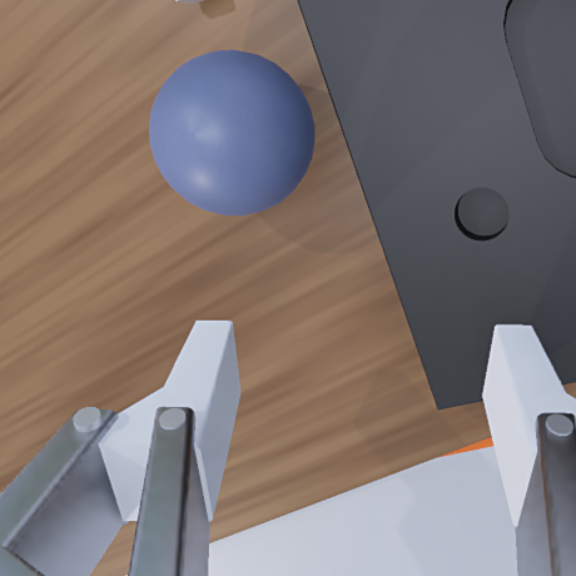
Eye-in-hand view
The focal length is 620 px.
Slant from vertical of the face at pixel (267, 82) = 26°
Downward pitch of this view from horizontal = 63°
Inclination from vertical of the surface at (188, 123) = 81°
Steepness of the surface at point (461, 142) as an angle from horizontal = 0°
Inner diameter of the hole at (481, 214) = 1.3 centimeters
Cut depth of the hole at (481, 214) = 0.7 centimeters
